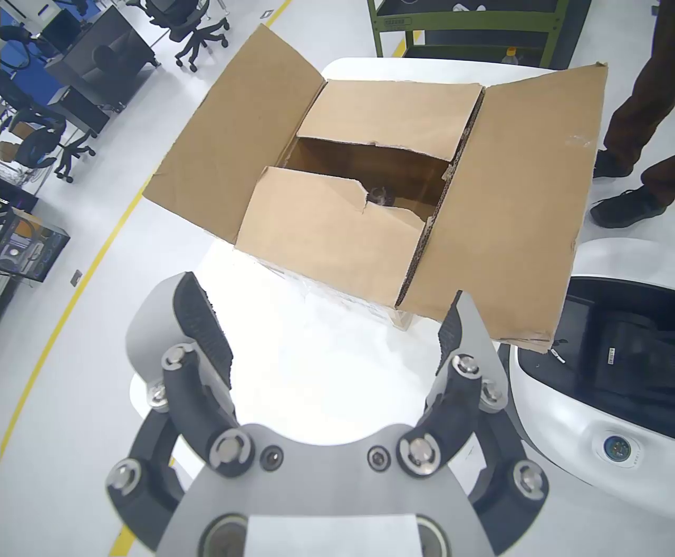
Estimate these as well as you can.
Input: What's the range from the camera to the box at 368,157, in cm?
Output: roughly 50.4 centimetres
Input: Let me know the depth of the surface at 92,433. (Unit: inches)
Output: roughly 52.2 inches
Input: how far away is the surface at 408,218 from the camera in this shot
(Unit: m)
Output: roughly 0.262 metres
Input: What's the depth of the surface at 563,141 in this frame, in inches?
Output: roughly 7.9 inches
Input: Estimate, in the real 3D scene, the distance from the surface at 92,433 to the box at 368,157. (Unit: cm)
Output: roughly 199.5 centimetres
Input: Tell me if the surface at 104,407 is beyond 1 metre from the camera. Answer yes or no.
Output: yes
